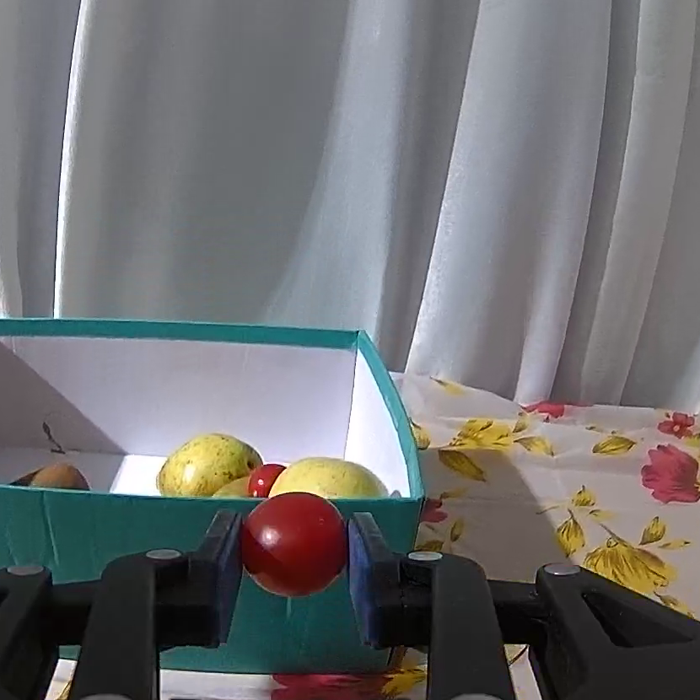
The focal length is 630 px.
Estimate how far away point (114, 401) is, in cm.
45.0
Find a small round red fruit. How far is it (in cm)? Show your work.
Position in the image: (293, 538)
Edges: (293, 492), (293, 596)
Size in the image = 596 − 492 = 104 px
Physical size ≈ 2.3 cm
Depth = focal length × physical size ÷ size in the image = 630 × 2.3 ÷ 104 = 13.9 cm
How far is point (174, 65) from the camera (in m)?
0.473
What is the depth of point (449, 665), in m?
0.065
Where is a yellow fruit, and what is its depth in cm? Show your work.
Position in the image: (331, 477)
Edges: (278, 476), (379, 479)
Size in the image = √((379 − 278)² + (479 − 476)²) = 101 px
Physical size ≈ 4.7 cm
Depth = focal length × physical size ÷ size in the image = 630 × 4.7 ÷ 101 = 29.3 cm
